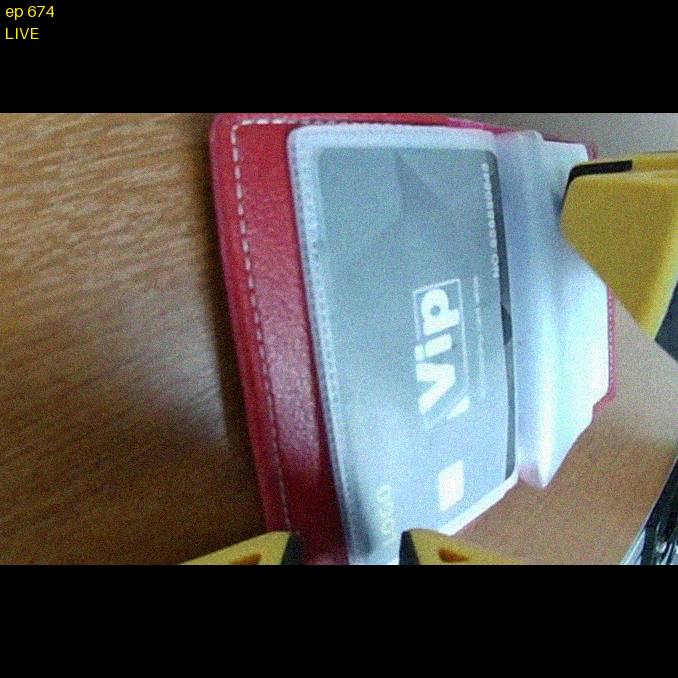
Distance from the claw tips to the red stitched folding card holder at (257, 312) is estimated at 5.0 cm.
